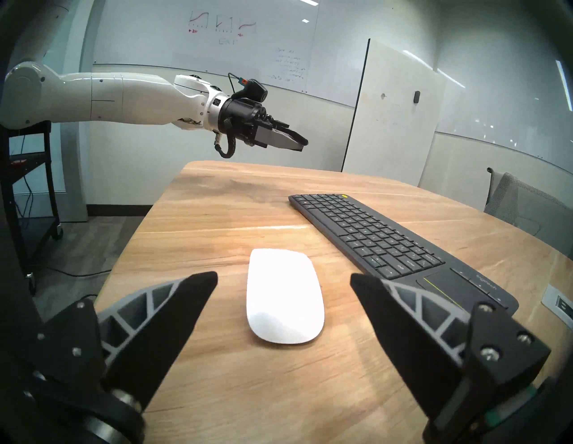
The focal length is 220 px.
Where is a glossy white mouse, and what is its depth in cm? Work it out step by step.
Location: (283, 295)
Endpoints: (246, 296), (322, 296)
Apparent size = 322 − 246 = 76 px
Real size ≈ 6.1 cm
Distance from the camera = focal length × real size / apparent size = 220 × 6.1 / 76 = 17.7 cm
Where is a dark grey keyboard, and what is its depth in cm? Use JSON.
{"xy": [388, 238], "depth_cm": 28.2}
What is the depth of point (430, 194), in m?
0.824
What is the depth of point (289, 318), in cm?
14.9
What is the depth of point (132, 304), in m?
0.071
